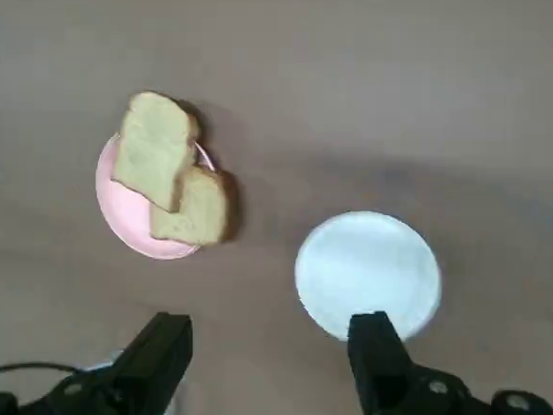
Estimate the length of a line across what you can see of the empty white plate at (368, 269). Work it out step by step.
Real size ≈ 18.8 cm
Opposite edges: (295, 276), (441, 276)
Size in pixels = 441 - 295 = 146 px
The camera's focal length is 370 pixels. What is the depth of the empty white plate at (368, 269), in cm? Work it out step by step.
Distance from the camera = focal length × real size / size in pixels = 370 × 18.8 / 146 = 47.6 cm
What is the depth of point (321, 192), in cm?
49.2
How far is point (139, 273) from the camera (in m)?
0.592
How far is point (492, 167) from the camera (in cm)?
43.5
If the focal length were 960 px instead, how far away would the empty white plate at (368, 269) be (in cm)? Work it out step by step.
Distance from the camera = focal length × real size / size in pixels = 960 × 18.8 / 146 = 123.6 cm
